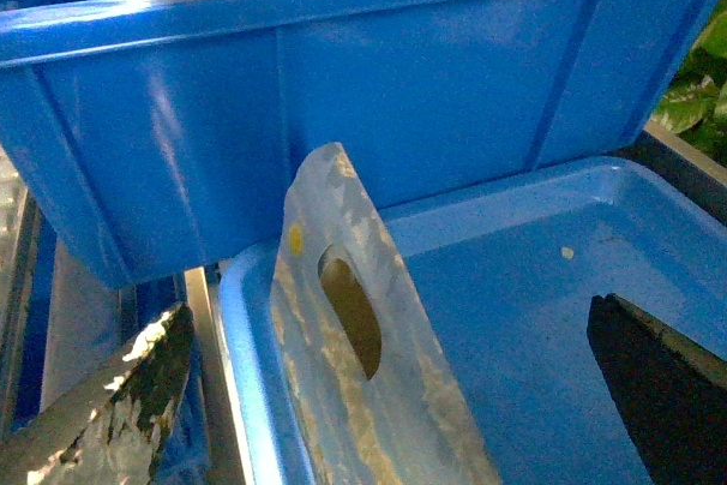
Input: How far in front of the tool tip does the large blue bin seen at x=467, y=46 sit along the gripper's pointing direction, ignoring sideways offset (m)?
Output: 0.195 m.
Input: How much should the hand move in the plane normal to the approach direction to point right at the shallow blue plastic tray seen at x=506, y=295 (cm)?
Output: Right by 9.3 cm and down by 14.5 cm.
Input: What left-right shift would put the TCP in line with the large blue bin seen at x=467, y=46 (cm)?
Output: Right by 5.3 cm.
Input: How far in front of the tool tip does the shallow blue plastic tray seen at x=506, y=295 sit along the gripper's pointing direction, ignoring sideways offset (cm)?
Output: 16.9 cm.
